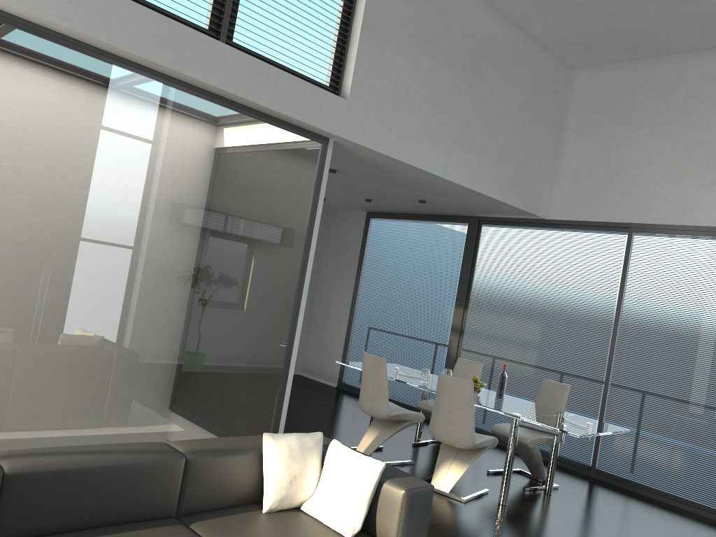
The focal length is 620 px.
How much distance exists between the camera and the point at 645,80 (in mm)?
6678

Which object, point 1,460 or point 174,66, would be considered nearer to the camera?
point 1,460

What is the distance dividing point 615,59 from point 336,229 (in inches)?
185

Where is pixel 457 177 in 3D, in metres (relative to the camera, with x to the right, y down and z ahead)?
(0.97, -0.89, 6.04)

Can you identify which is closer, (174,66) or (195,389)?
(174,66)

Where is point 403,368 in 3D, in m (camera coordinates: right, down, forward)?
(0.50, 1.11, 6.85)

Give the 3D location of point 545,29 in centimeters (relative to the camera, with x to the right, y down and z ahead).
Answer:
(194, -248, 641)

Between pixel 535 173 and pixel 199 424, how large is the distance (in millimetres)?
4615

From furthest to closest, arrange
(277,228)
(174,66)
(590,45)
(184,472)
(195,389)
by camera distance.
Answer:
(590,45) → (277,228) → (195,389) → (174,66) → (184,472)

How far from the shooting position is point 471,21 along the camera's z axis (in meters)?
5.95

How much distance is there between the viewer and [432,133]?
572cm

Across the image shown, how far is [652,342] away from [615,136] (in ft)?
7.47

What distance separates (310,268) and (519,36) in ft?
11.6

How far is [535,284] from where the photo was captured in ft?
23.8

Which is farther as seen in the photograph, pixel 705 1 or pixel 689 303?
pixel 689 303

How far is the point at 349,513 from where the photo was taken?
292cm

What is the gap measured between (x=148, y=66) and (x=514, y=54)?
4.05 meters

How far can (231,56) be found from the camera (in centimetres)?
420

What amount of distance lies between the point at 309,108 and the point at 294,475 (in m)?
2.77

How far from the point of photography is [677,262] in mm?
6183

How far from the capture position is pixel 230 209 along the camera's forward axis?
4.49 meters

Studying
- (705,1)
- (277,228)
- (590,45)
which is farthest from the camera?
(590,45)

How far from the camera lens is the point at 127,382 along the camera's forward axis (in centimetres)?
408
